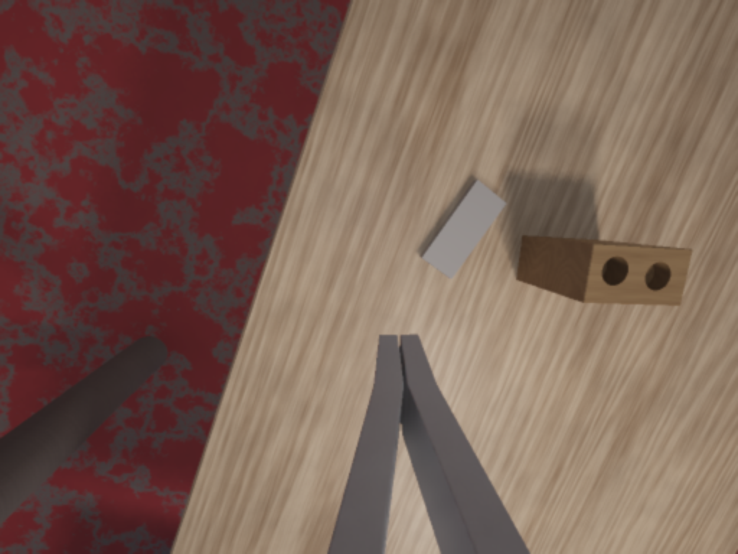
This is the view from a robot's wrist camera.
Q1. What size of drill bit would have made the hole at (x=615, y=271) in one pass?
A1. about 2 cm

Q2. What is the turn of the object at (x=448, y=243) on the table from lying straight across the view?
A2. about 54 degrees

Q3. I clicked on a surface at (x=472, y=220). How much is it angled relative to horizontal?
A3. about 0 degrees

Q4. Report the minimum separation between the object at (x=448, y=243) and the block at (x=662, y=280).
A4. about 3 cm

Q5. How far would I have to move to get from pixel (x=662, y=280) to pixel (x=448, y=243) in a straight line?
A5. about 13 cm

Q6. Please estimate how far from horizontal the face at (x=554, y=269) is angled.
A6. about 90 degrees

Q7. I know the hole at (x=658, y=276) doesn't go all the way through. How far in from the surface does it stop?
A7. about 1 cm

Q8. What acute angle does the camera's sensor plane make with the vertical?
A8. about 77 degrees

